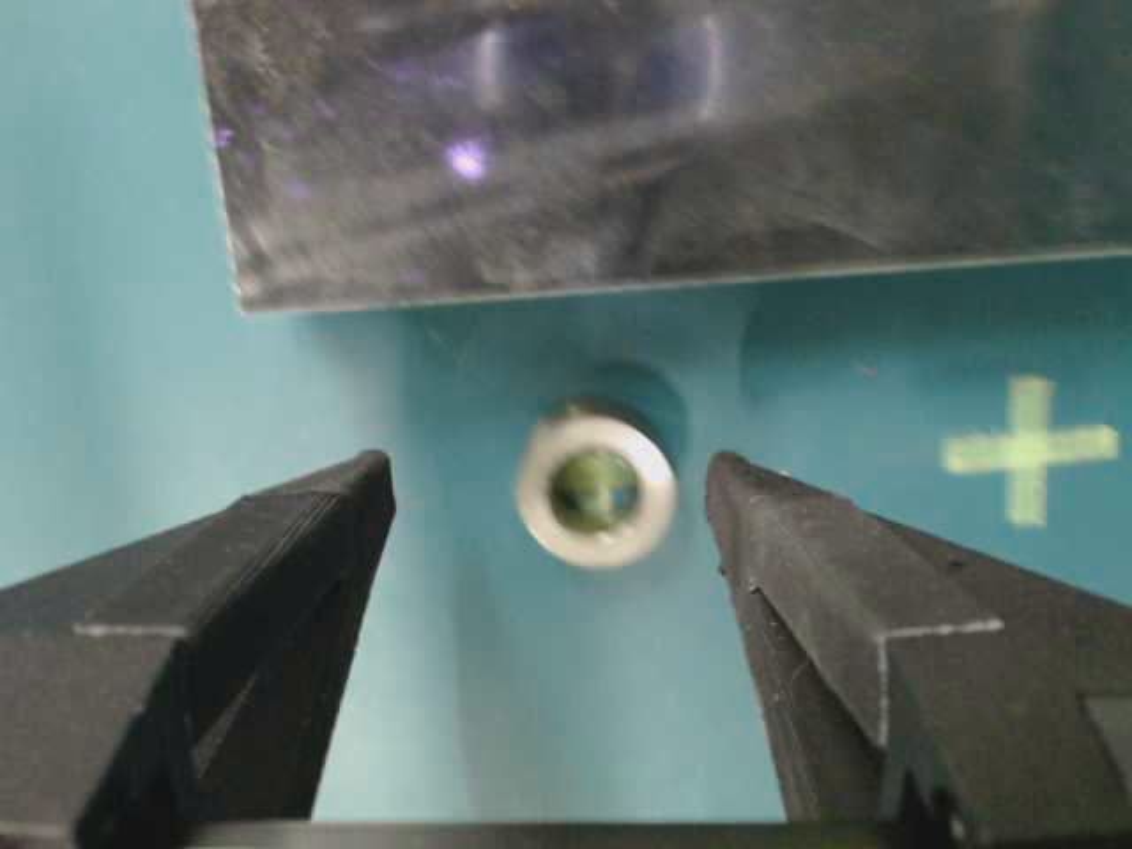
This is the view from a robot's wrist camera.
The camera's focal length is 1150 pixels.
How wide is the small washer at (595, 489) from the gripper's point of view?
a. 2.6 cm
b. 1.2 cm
a
